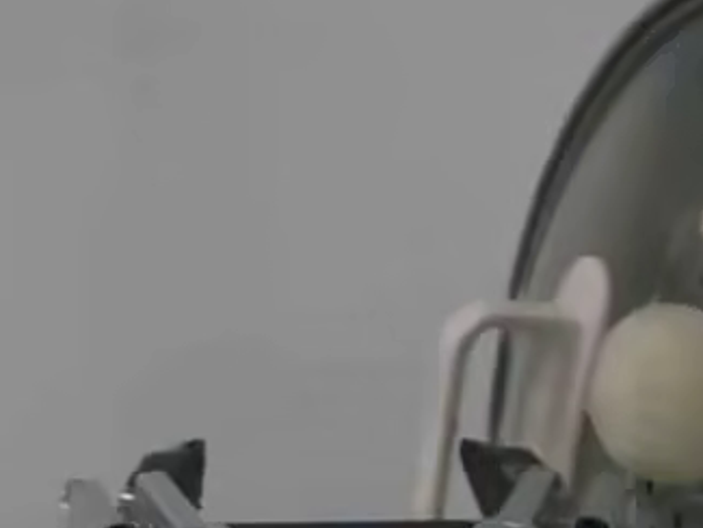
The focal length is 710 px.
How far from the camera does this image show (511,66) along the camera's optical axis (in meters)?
0.543

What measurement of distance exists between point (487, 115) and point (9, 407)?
1.438 feet

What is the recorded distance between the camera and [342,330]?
554mm

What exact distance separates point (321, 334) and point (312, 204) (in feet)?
0.330

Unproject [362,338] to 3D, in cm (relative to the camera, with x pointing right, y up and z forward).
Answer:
(0.7, -5.8, 55.5)

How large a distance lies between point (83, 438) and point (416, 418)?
26.8 cm

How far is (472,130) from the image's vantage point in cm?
54.5

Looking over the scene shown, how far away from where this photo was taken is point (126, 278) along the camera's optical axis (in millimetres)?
544

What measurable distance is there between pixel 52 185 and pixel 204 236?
12.3 centimetres

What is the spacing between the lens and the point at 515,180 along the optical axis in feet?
1.804

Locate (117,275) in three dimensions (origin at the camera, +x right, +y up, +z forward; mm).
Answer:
(-183, -9, 543)

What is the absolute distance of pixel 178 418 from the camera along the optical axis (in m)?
0.556

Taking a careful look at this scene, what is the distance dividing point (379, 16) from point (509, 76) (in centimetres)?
10.6

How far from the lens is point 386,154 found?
0.544 metres

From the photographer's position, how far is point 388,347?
0.557 meters

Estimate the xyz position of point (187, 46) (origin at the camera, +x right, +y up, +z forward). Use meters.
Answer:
(-0.124, 0.162, 0.529)

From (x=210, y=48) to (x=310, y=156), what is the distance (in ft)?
0.358

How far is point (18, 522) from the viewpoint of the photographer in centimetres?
55.9
